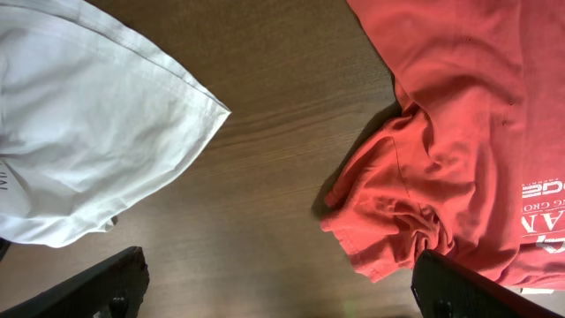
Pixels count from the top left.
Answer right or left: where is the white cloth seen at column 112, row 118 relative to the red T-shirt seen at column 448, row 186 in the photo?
Left.
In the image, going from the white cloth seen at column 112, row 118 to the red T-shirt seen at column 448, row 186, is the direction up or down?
Down.
